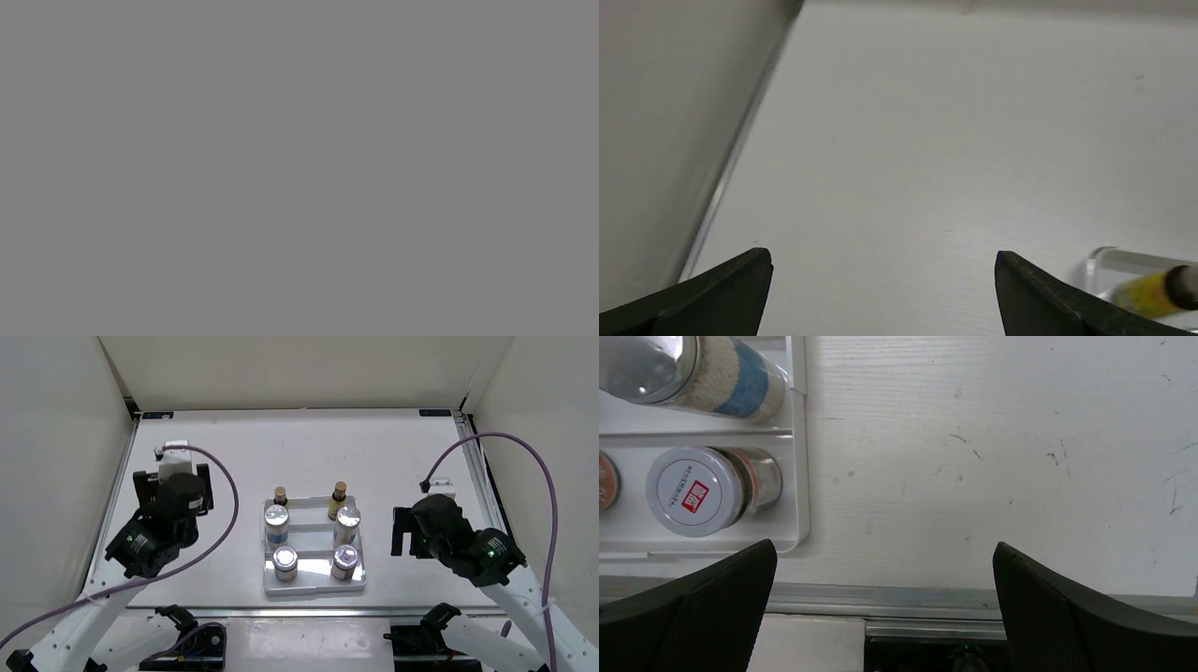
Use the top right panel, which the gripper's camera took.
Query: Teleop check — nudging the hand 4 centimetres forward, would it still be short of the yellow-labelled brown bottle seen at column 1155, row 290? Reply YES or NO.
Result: YES
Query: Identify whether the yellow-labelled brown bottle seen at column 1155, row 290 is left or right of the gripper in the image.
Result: That's right.
